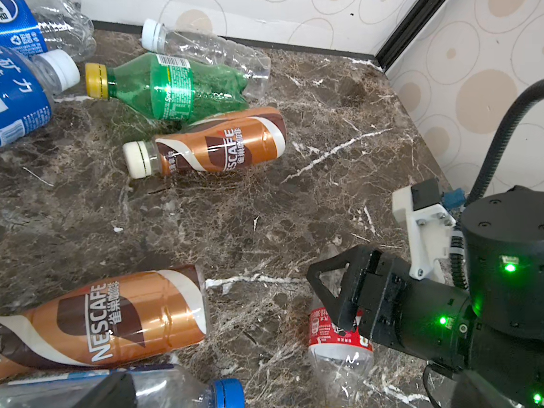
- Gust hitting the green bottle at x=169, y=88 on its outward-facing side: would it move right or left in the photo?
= right
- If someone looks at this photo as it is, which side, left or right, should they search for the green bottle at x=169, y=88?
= left
